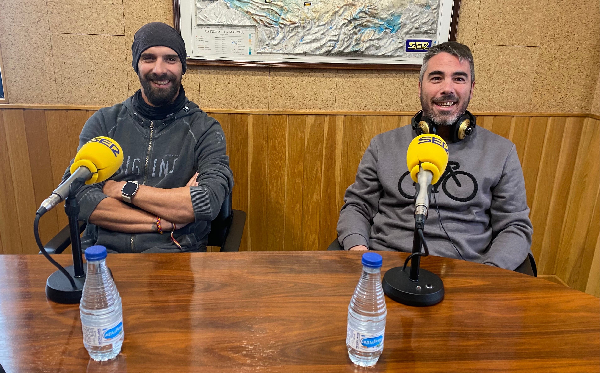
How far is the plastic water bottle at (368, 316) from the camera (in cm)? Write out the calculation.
Opposite edges: (373, 252), (361, 366)
True size: about 22.3 cm
Apparent size = sqrt((373 - 361)^2 + (366 - 252)^2) = 115 px
Focal length: about 410 px
Distance = focal length * true size / apparent size = 410 * 22.3 / 115 = 79.5 cm
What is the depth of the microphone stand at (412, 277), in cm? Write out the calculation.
Opposite edges: (418, 172), (433, 305)
True size: about 32.8 cm
Apparent size = sqrt((433 - 418)^2 + (305 - 172)^2) = 134 px
Distance = focal length * true size / apparent size = 410 * 32.8 / 134 = 100.4 cm
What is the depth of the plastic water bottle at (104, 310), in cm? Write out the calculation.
Opposite edges: (95, 245), (105, 360)
True size: about 22.2 cm
Apparent size = sqrt((105 - 95)^2 + (360 - 245)^2) = 115 px
Distance = focal length * true size / apparent size = 410 * 22.2 / 115 = 79.1 cm
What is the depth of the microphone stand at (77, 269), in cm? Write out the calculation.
Opposite edges: (81, 178), (54, 301)
True size: about 29.3 cm
Apparent size = sqrt((81 - 54)^2 + (301 - 178)^2) = 126 px
Distance = focal length * true size / apparent size = 410 * 29.3 / 126 = 95.3 cm
